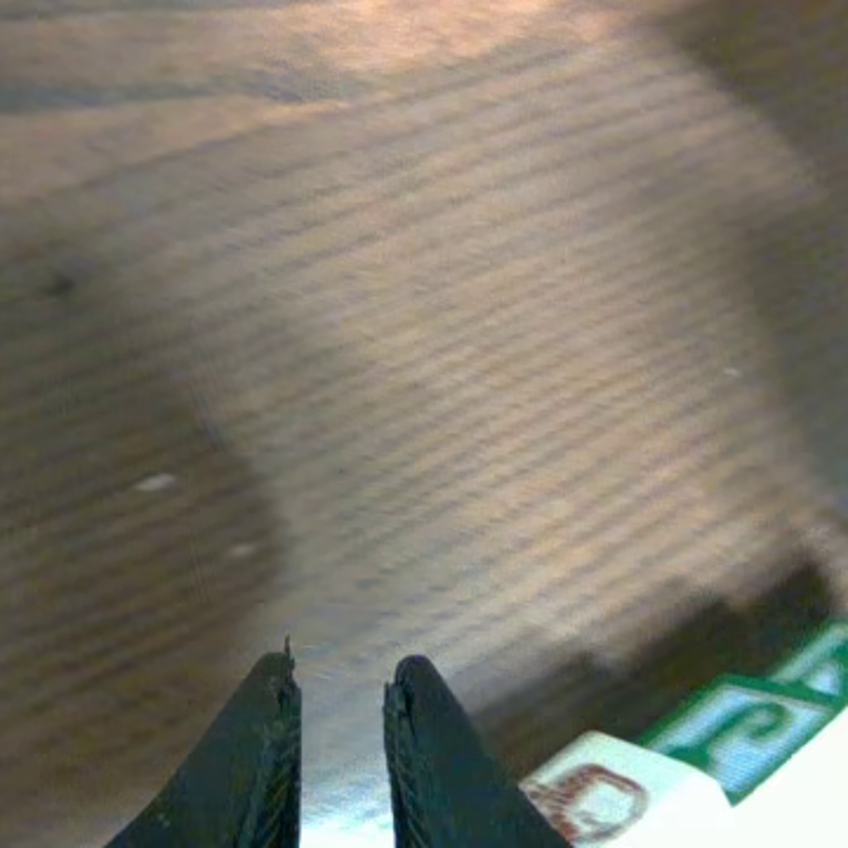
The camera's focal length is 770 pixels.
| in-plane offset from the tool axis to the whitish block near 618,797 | 4.1 centimetres right, 2.5 centimetres down |
